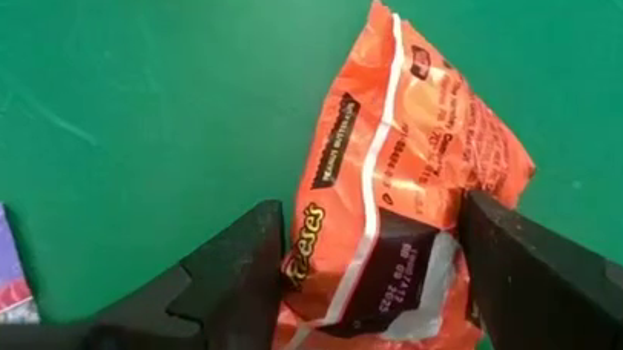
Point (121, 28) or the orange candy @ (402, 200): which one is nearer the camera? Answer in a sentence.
Of point (121, 28) and the orange candy @ (402, 200), the one in front from the camera's view is the orange candy @ (402, 200).
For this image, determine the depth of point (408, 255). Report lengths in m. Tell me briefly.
The range from the camera to point (408, 255) is 0.096 metres.
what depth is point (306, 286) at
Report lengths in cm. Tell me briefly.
In camera coordinates, point (306, 286) has a depth of 9.6 centimetres.
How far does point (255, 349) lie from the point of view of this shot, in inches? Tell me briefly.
The depth of point (255, 349) is 3.2 inches.
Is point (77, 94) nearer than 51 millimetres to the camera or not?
no
